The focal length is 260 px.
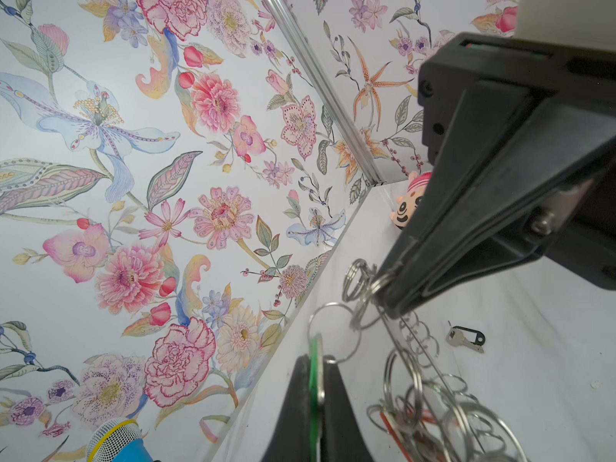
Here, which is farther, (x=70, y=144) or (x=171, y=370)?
(x=171, y=370)

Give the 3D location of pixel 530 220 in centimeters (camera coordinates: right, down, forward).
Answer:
(8.8, -0.4, 9.9)

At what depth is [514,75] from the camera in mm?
86

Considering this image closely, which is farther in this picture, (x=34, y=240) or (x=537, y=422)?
(x=34, y=240)

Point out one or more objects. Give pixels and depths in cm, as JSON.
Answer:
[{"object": "microphone", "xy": [114, 438], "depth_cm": 31.6}, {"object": "loose key", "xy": [466, 338], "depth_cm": 38.9}, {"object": "green tag", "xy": [313, 384], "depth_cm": 8.0}]

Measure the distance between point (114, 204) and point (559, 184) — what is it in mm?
618

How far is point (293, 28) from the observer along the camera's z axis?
2.396ft

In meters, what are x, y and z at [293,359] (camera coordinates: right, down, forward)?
(-0.031, 0.267, 0.587)

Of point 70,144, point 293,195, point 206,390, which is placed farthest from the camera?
point 293,195

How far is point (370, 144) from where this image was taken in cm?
87.6

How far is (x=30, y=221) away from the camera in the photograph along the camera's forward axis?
437 mm

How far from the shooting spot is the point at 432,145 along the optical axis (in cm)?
14.0

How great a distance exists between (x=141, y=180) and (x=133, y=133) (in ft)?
0.288

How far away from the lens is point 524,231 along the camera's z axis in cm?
10.1

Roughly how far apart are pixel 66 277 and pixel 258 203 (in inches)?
15.53

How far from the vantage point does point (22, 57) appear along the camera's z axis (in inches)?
17.00

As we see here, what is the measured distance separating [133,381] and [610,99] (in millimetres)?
679

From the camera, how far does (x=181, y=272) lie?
1.885 feet
